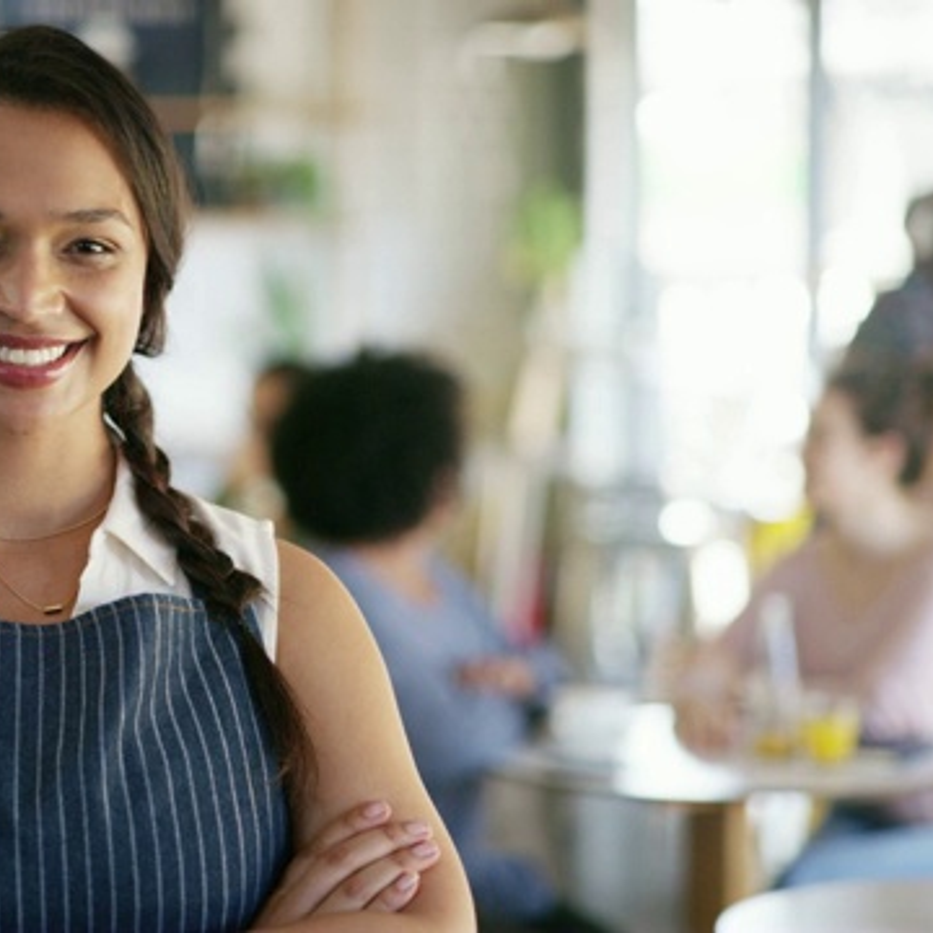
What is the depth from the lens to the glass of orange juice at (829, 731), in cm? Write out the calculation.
Edges: (829, 691), (829, 764)
Actual size across the view ≈ 12.3 cm
Size in pixels = 764 - 691 = 73 px
Focal length ≈ 2400 px
Depth = focal length · actual size / size in pixels = 2400 · 12.3 / 73 = 404.4 cm
